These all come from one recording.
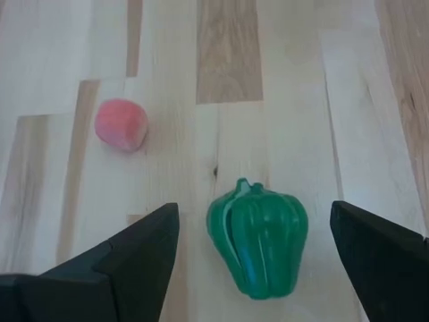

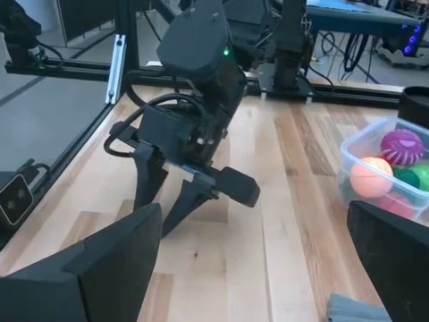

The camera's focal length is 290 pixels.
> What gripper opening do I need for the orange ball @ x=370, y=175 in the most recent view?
4.7 centimetres.
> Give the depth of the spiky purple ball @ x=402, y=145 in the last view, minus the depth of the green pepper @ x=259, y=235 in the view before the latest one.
27.6 centimetres.
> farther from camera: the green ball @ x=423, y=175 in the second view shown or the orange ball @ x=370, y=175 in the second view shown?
The green ball.
